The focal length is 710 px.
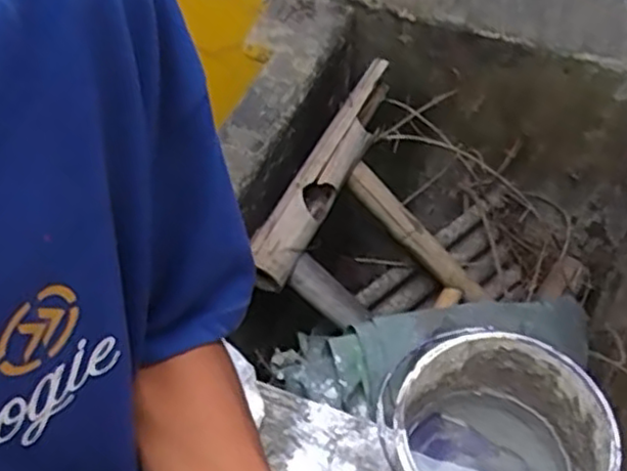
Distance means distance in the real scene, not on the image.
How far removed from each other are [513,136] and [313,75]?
41.7 centimetres

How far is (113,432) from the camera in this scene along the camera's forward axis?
376mm

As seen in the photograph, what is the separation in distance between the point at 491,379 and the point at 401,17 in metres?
0.81

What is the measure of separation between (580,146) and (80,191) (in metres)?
1.28

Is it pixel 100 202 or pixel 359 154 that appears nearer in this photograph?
pixel 100 202

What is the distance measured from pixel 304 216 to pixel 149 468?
0.77m

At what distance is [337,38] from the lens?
4.298ft

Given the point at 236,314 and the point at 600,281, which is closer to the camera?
the point at 236,314

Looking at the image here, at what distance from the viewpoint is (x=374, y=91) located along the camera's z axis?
132.6 cm

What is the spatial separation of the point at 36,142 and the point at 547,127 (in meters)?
1.27

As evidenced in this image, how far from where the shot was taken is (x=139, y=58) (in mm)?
274

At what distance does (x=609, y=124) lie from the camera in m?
1.32

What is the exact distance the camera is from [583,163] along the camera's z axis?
1.43m

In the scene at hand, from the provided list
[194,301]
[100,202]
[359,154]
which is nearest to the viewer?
[100,202]

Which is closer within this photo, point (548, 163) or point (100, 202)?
point (100, 202)

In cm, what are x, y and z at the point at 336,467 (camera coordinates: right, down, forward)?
(2.5, 25.5, 77.8)

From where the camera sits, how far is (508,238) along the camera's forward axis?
1.60m

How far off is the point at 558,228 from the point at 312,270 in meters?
0.72

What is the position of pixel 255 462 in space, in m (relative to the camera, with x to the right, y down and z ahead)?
(-0.032, 0.126, 0.393)

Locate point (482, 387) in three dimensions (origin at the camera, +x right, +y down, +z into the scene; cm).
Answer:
(17.6, 15.8, 73.3)

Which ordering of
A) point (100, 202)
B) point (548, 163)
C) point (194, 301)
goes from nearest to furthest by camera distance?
1. point (100, 202)
2. point (194, 301)
3. point (548, 163)

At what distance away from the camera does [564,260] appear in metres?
1.65

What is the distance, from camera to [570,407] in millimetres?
663
